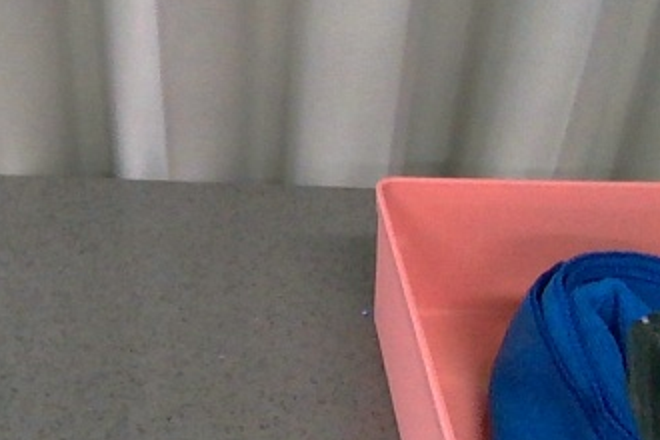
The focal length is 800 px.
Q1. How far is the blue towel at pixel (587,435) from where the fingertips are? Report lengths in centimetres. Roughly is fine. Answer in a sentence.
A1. Right now, the blue towel at pixel (587,435) is 36 cm from the gripper tips.

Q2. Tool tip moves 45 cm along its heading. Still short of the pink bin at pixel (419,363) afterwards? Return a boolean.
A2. False

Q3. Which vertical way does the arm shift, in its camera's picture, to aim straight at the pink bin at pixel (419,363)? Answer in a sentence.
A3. Judging by the wrist camera, the tool tip reaches alignment with the pink bin at pixel (419,363) by moving down.

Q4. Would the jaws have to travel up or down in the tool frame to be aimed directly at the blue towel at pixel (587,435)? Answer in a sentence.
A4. To aim directly at the blue towel at pixel (587,435), the end effector must shift, in its own frame, down.

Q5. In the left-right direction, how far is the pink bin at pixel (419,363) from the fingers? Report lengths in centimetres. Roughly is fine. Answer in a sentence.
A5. Lining my fingers up with the pink bin at pixel (419,363) takes a sideways move of 9 cm right.

